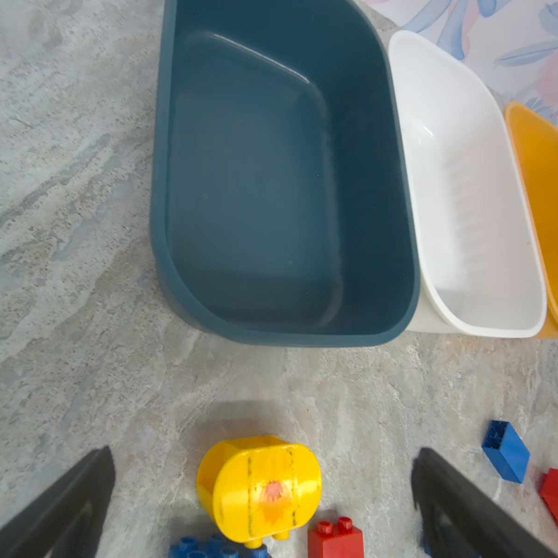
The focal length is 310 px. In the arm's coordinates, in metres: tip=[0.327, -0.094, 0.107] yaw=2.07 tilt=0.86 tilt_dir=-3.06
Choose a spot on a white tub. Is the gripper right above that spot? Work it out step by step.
White tub: at (484, 295)
Where the gripper would land: (185, 431)
Offset right in the image ≈ 0.280 m
Offset up in the image ≈ 0.102 m
Image right, in the arm's axes = (cos(yaw), sin(yaw)) = (cos(2.07), sin(2.07)) = (-0.479, 0.878)
Image up, in the arm's axes = (-sin(yaw), cos(yaw)) = (-0.878, -0.479)
Move = offset right × image right + offset up × image up = 0.280 × (-0.479, 0.878) + 0.102 × (-0.878, -0.479) = (-0.224, 0.197) m
Target = tip + move = (0.327, -0.094) + (-0.224, 0.197) = (0.103, 0.103) m
Length of the move = √((-0.224)² + 0.197²) = 0.298 m
Lined up (within 0.02 m)? 0.298 ≥ 0.02, so no
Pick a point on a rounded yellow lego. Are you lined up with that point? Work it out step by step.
Rounded yellow lego: at (258, 475)
Where the gripper would land: (185, 431)
Offset right in the image ≈ 0.031 m
Offset up in the image ≈ -0.018 m
Image right, in the arm's axes = (cos(yaw), sin(yaw)) = (cos(2.07), sin(2.07)) = (-0.479, 0.878)
Image up, in the arm's axes = (-sin(yaw), cos(yaw)) = (-0.878, -0.479)
Move = offset right × image right + offset up × image up = 0.031 × (-0.479, 0.878) + (-0.018) × (-0.878, -0.479) = (0.001, 0.036) m
Target = tip + move = (0.327, -0.094) + (0.001, 0.036) = (0.328, -0.058) m
Length of the move = √(0.001² + 0.036²) = 0.036 m
Lined up (within 0.02 m)? 0.036 ≥ 0.02, so no
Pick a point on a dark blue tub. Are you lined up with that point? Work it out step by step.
Dark blue tub: at (283, 237)
Where the gripper would land: (185, 431)
Offset right in the image ≈ 0.062 m
Offset up in the image ≈ 0.122 m
Image right, in the arm's axes = (cos(yaw), sin(yaw)) = (cos(2.07), sin(2.07)) = (-0.479, 0.878)
Image up, in the arm's axes = (-sin(yaw), cos(yaw)) = (-0.878, -0.479)
Move = offset right × image right + offset up × image up = 0.062 × (-0.479, 0.878) + 0.122 × (-0.878, -0.479) = (-0.137, -0.004) m
Target = tip + move = (0.327, -0.094) + (-0.137, -0.004) = (0.190, -0.098) m
Length of the move = √((-0.137)² + (-0.004)²) = 0.137 m
Lined up (within 0.02 m)? 0.137 ≥ 0.02, so no
